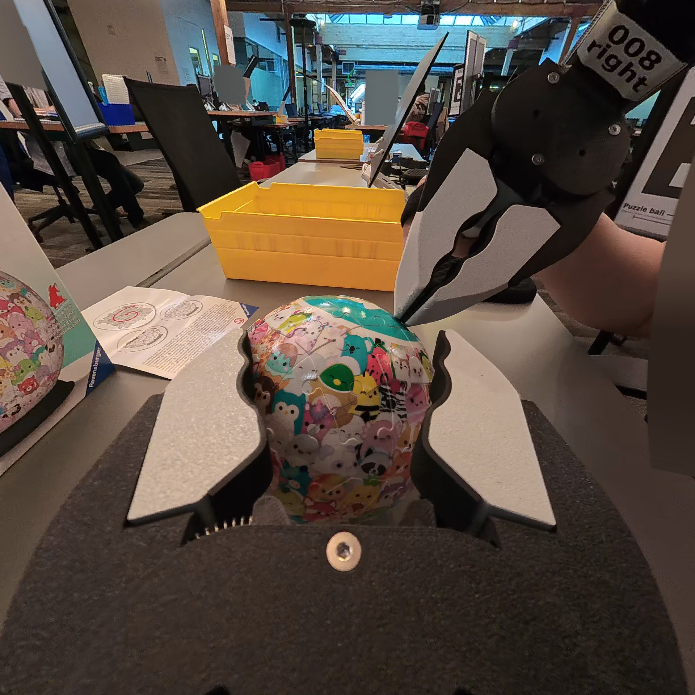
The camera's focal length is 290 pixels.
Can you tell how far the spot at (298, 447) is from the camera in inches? 4
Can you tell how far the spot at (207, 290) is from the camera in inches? 17
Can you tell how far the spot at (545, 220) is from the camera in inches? 6
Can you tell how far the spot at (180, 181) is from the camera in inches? 44
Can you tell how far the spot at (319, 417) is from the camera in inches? 4
